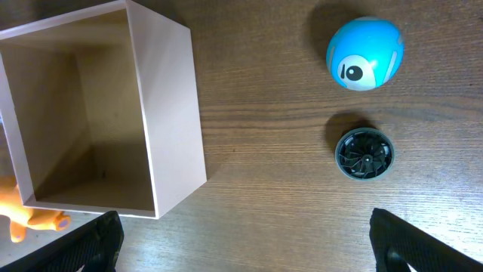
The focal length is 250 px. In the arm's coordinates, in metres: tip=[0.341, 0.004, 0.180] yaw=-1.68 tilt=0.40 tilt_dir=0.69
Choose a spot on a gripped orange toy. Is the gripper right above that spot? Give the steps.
Gripped orange toy: at (38, 219)
Spot straight below the gripper: (289, 141)
Gap right in the image: about -0.343 m
Gap up in the image: about -0.124 m
Image right, in the arm's axes = (cos(yaw), sin(yaw)) = (cos(-1.68), sin(-1.68)) = (-0.109, -0.994)
Image up, in the arm's axes = (-sin(yaw), cos(yaw)) = (0.994, -0.109)
Move = gap right * image right + gap up * image up = -0.343 * (-0.109, -0.994) + (-0.124) * (0.994, -0.109) = (-0.086, 0.354) m
Goal = tip + move = (0.341, 0.004) + (-0.086, 0.354) = (0.255, 0.358) m
Length of the move = sqrt((-0.086)^2 + 0.354^2) = 0.364 m
Lined up (within 0.02 m)? 0.364 >= 0.02, so no
